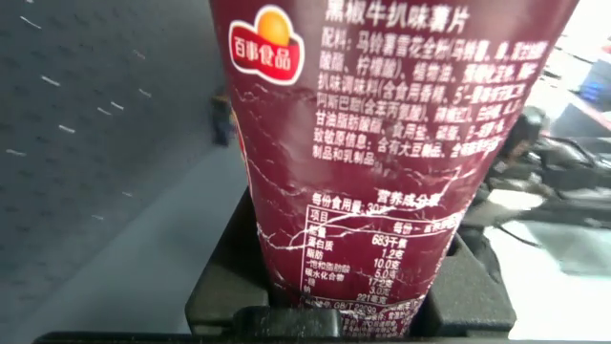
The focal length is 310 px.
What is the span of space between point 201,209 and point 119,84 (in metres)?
0.20

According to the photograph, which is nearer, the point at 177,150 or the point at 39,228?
the point at 39,228

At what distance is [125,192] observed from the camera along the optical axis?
0.41 meters

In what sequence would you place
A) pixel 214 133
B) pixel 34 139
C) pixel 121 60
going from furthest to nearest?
pixel 214 133, pixel 121 60, pixel 34 139

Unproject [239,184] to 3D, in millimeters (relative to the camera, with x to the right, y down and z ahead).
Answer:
(-116, 15, 551)

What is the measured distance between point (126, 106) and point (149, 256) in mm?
189

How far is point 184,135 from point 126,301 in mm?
272

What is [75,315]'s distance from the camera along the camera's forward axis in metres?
0.31

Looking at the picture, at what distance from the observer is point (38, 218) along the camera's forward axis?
0.30 metres

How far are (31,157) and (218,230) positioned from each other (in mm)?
230

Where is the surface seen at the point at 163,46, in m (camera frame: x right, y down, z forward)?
(-0.192, -0.176, 0.421)

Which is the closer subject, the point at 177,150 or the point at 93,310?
the point at 93,310

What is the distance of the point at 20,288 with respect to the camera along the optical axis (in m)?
0.30

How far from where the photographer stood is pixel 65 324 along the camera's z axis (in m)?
0.30

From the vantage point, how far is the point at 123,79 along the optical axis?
36.9 cm

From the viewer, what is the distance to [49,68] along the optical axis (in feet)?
0.93

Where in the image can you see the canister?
(372, 162)

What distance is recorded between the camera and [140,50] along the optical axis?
1.259ft
